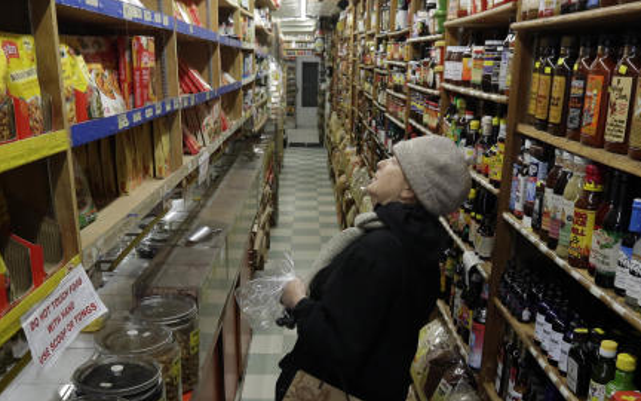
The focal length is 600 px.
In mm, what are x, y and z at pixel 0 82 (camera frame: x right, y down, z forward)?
(-658, -234, 1274)

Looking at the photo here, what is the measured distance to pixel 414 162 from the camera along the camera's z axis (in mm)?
2035

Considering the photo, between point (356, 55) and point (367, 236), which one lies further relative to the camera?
point (356, 55)

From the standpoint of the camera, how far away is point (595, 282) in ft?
5.28

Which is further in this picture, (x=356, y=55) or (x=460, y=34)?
(x=356, y=55)

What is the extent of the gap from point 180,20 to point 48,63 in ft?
5.48

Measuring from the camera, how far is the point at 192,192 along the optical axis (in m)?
4.60

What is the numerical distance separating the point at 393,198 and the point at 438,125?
1.76 metres

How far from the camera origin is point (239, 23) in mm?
5769

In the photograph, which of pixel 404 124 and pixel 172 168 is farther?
pixel 404 124

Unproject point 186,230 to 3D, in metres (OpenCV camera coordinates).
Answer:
(-0.79, 0.20, 3.52)

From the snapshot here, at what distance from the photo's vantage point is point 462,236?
10.3ft

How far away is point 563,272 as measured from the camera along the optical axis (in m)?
2.23

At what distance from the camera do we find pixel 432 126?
4099mm

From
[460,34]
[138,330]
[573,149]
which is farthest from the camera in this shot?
[460,34]

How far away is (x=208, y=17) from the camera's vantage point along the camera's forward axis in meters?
4.11

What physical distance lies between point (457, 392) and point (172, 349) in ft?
4.21

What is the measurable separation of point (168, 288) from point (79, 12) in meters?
1.09

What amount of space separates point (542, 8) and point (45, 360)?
1.81m

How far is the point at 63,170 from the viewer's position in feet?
5.09

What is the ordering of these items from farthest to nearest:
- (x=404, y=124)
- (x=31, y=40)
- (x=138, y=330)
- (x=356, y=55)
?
1. (x=356, y=55)
2. (x=404, y=124)
3. (x=138, y=330)
4. (x=31, y=40)

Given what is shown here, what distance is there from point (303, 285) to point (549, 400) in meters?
0.94

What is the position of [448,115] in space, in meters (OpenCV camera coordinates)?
(0.78, -0.49, 3.72)
